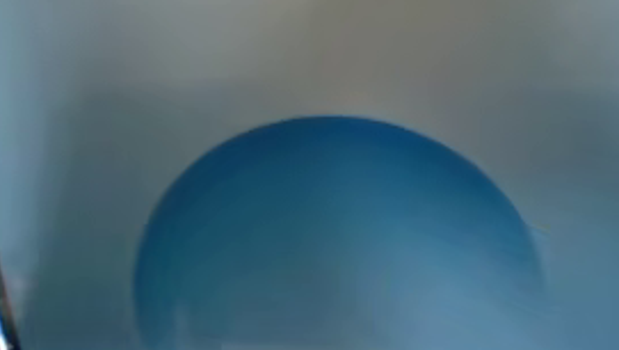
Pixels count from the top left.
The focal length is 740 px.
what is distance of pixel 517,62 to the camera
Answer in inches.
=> Roughly 2.7in from the viewpoint.
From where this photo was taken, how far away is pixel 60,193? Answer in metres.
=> Estimated at 0.078m.
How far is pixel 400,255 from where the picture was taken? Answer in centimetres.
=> Estimated at 7.6cm.
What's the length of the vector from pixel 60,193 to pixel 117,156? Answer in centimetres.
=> 0.7cm
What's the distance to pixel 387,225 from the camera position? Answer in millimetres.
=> I'd estimate 75mm.
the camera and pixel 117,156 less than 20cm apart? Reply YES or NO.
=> YES
